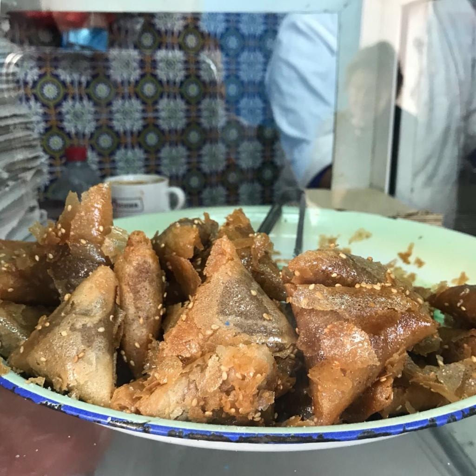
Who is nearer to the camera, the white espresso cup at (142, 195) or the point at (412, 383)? the point at (412, 383)
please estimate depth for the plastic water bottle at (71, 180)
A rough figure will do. 822 mm
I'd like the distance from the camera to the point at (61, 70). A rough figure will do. 835 mm
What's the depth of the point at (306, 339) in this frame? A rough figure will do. 484 mm
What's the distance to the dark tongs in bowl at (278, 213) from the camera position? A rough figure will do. 757 mm
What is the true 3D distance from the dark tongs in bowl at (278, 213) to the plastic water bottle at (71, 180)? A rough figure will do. 249 mm
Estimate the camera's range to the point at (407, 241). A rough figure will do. 705 mm
